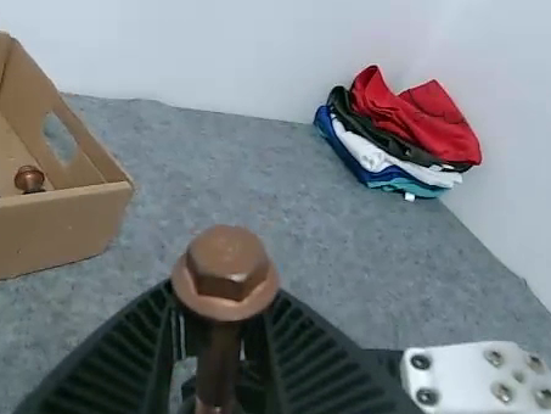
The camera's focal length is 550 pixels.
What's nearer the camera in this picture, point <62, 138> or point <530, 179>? point <62, 138>
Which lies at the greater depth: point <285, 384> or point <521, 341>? point <521, 341>
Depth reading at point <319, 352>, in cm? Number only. 10.1
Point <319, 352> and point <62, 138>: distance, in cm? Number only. 39.7
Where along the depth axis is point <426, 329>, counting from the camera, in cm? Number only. 52.0
